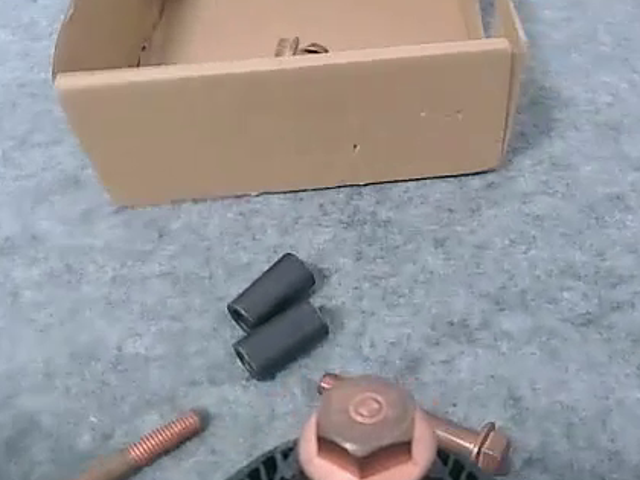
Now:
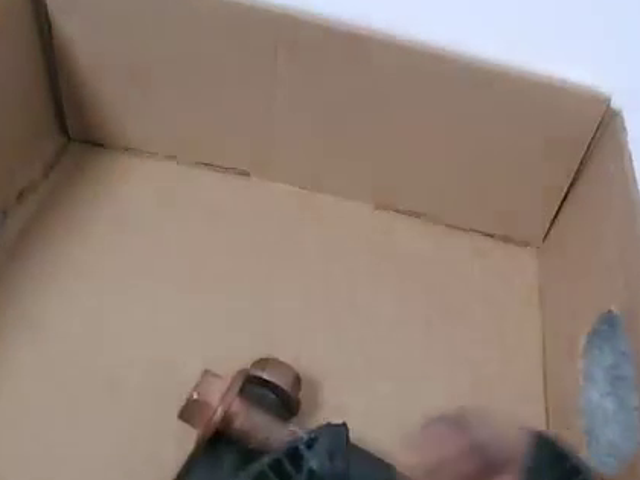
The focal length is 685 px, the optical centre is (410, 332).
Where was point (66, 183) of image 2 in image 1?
[173, 18]
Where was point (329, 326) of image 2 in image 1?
[338, 42]
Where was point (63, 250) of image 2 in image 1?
[186, 47]
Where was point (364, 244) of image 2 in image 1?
[346, 0]
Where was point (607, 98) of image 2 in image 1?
out of view
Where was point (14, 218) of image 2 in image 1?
[156, 38]
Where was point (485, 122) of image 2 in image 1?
out of view
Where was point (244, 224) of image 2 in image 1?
[275, 10]
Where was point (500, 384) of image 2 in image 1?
[442, 42]
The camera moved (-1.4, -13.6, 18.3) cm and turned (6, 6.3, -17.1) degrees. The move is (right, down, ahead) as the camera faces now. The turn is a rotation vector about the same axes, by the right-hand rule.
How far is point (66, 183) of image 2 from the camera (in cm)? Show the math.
Match in image 1: (173, 18)
Lens distortion: small
With the camera's turn undone = (173, 18) rotated by (-6, -6.3, 17.1) degrees = (193, 25)
Shift in y = 25 - 183 = -158 px
Pixels from centre = 25 - 332 = -307 px
Depth = (focal length * move down - pixels from centre * move ahead) / shift = (685 * (-13.6) - (-307) * 18.3) / (-158) = (-9316 - (-5618.1)) / (-158) = -3697.9 / (-158) = 23.4 cm
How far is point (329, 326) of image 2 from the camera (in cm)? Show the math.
Match in image 1: (338, 42)
Lens distortion: small
With the camera's turn undone = (338, 42) rotated by (-6, -6.3, 17.1) degrees = (342, 101)
Shift in y = 101 - 326 = -225 px
Pixels from centre = 101 - 332 = -231 px
Depth = (focal length * move down - pixels from centre * move ahead) / shift = (685 * (-13.6) - (-231) * 18.3) / (-225) = (-9316 - (-4227.3)) / (-225) = -5088.7 / (-225) = 22.6 cm
